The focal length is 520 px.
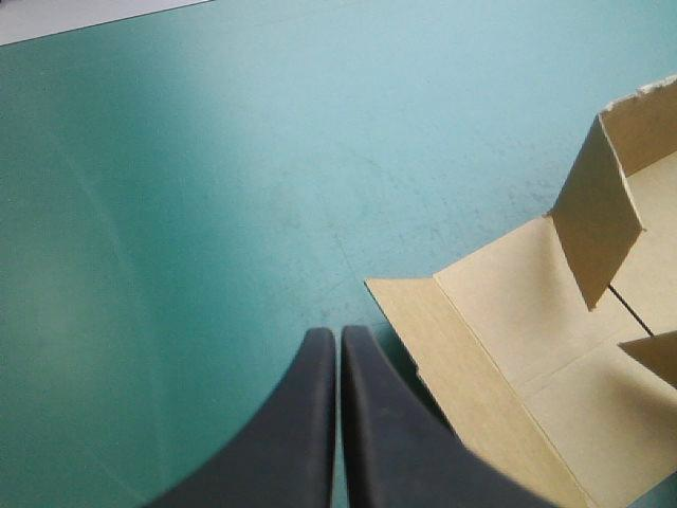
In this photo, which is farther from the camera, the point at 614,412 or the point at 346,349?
the point at 614,412

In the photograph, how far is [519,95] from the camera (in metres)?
0.498

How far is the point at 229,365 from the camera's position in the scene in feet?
1.192

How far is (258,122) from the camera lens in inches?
19.01

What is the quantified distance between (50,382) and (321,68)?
0.358m

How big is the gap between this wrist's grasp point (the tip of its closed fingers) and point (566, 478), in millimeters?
263

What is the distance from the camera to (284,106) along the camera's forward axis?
49.3 centimetres

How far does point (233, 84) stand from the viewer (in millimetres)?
509

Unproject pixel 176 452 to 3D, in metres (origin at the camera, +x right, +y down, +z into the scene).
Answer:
(-0.100, 0.142, 0.334)

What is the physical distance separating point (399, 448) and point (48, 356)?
1.205ft

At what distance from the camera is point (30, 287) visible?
0.396 metres

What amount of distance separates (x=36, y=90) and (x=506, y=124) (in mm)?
443

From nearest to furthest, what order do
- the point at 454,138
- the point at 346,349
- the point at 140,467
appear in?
the point at 346,349 → the point at 140,467 → the point at 454,138

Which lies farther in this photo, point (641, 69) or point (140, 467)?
point (641, 69)

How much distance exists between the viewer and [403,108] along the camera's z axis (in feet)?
1.613

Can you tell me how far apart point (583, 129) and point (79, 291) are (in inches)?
17.46

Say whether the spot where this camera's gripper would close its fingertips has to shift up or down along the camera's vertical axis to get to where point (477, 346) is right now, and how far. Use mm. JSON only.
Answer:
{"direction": "down", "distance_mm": 48}

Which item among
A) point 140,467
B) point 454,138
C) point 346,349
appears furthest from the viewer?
point 454,138

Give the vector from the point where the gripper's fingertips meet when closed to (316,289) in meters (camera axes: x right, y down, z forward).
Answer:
(-0.015, 0.015, 0.274)

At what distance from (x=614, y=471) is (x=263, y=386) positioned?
8.81 inches

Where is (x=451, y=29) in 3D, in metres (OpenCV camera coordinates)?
(0.122, -0.208, 0.550)

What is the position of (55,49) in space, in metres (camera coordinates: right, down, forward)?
(-0.282, -0.182, 0.536)

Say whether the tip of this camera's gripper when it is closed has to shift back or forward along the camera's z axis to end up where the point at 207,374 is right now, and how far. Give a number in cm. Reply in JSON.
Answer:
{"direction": "forward", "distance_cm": 24.0}

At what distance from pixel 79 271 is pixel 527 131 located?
0.394 m

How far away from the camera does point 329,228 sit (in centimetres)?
42.2

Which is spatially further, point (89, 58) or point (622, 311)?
point (89, 58)

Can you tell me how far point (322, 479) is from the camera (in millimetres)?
65
